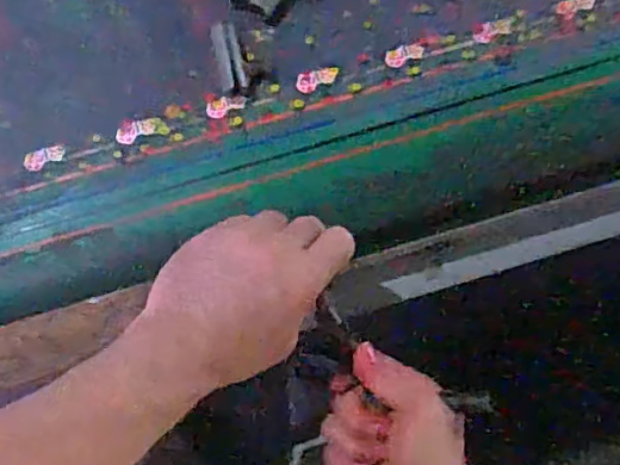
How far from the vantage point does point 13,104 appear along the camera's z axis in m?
0.517

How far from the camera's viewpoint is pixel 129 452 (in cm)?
37.0

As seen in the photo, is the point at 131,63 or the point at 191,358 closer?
the point at 191,358

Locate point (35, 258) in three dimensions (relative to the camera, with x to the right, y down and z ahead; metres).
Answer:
(-0.219, 0.020, 0.508)

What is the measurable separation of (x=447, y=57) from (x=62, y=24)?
0.320 m

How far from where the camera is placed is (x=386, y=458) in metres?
0.473

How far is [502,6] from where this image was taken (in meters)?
0.575

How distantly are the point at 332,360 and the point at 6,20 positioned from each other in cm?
38.4

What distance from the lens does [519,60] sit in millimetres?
571

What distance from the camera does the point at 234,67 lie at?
53.9 cm

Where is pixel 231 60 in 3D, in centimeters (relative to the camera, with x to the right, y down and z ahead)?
(-6.6, -14.1, 53.9)

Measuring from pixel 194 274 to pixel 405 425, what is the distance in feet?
0.610

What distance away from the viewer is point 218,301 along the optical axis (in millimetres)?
406

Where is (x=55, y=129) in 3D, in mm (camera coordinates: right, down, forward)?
(-206, -84, 518)

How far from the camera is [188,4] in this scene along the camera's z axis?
543mm

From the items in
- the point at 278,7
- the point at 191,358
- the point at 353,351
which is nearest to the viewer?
the point at 191,358

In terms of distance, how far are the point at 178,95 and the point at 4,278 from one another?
0.201 m

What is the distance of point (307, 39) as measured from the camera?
550mm

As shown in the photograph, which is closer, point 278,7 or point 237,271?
point 237,271

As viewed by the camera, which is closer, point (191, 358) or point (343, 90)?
point (191, 358)

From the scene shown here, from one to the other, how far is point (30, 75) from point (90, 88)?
2.01 inches

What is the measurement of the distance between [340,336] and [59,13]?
35.0 cm

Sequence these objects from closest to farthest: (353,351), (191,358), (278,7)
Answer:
(191,358) < (353,351) < (278,7)
